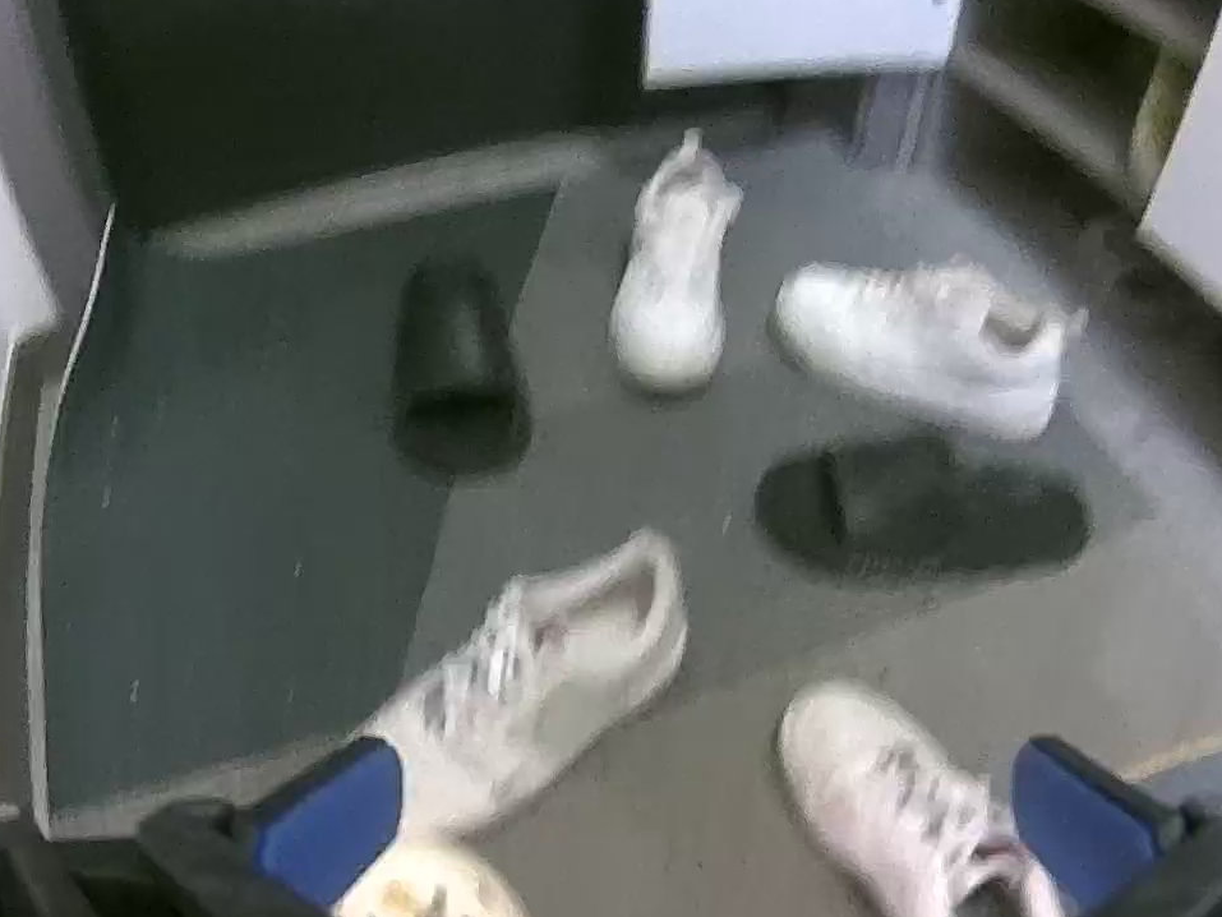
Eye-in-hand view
Query: Which is the closer of the two, the black slide located at (882,511) or the chunky white sneaker located at (577,649)?
A. the black slide B. the chunky white sneaker
Result: B
Query: Give me the width of the black slide located at (882,511), please.
A. 0.114 m B. 0.184 m C. 0.485 m D. 0.299 m
Result: A
